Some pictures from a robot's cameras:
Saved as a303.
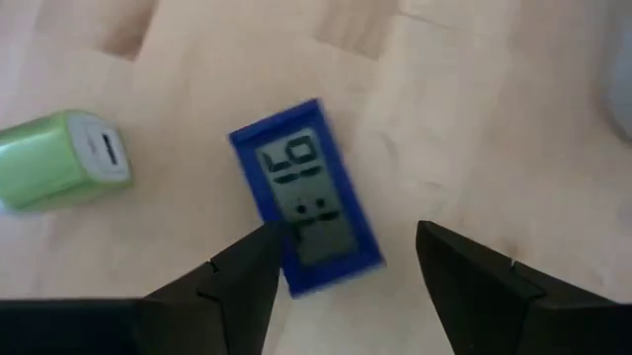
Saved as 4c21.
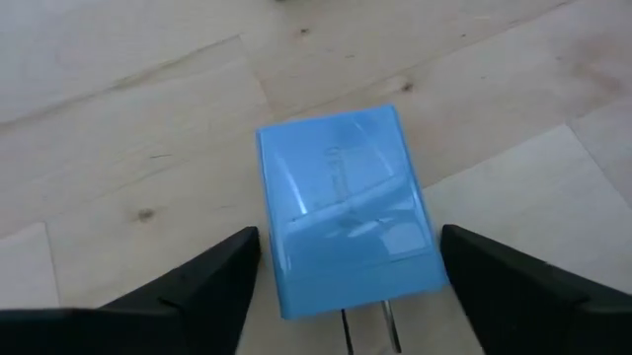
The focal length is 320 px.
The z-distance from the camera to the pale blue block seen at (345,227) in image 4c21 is 8.4 centimetres.
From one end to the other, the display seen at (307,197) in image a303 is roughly 6.3 centimetres.
